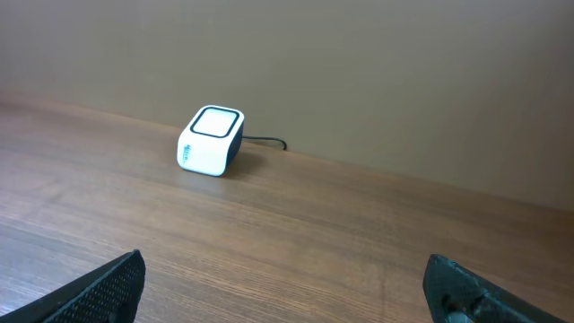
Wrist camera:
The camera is 10.2 inches above the tabletop.
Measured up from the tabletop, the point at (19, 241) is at 0.0 inches.
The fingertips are 7.4 inches off the tabletop.
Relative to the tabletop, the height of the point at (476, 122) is 5.5 inches.
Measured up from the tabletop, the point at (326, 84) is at 6.2 inches.
